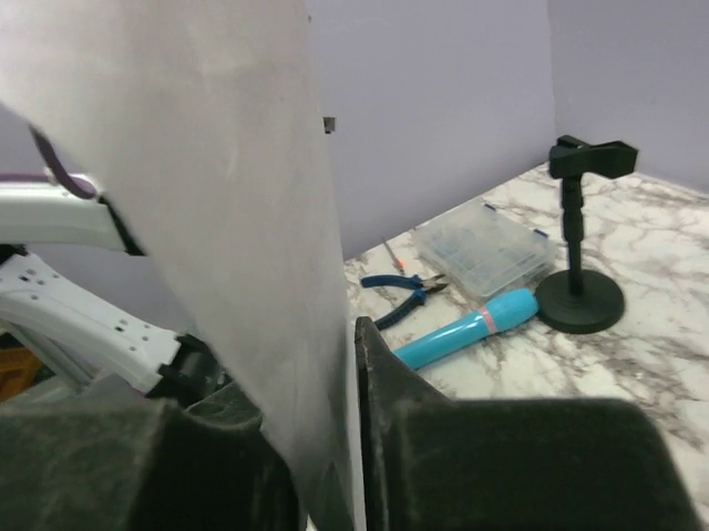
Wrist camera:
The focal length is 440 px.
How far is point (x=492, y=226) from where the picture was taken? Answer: about 0.695 m
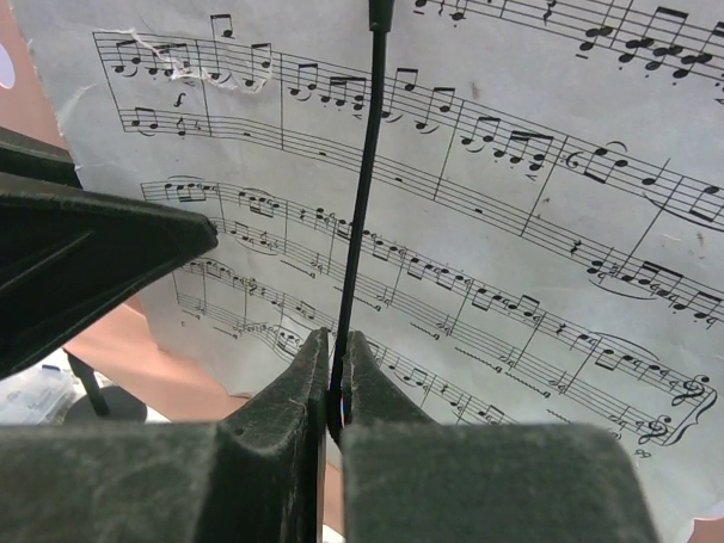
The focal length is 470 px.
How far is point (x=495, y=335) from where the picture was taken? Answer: about 0.151 m
